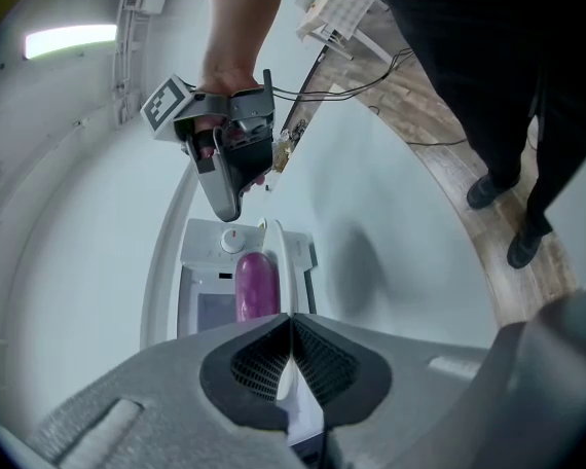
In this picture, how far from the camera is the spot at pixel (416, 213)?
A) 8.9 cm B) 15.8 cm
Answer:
B)
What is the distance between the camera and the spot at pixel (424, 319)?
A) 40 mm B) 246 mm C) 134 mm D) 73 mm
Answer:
C)
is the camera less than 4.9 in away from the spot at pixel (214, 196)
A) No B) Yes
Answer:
A)
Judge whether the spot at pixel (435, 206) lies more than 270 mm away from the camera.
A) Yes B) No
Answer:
B)
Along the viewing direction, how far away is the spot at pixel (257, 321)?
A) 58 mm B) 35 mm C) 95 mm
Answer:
C)
